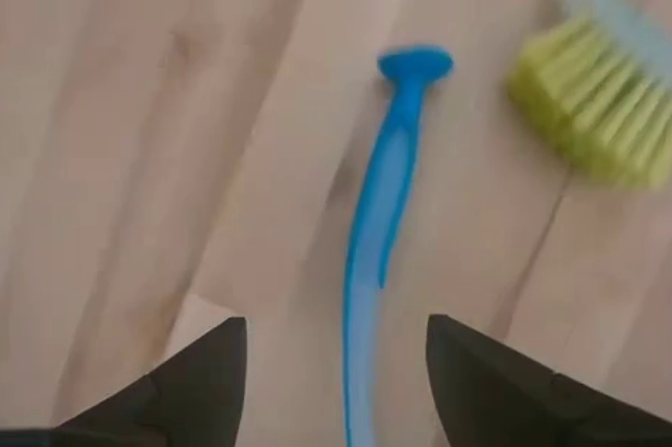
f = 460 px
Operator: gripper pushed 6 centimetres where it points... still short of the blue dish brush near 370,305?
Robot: Yes.
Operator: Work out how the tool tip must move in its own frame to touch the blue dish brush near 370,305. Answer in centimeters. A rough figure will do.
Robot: Right 2 centimetres / down 3 centimetres / forward 7 centimetres.
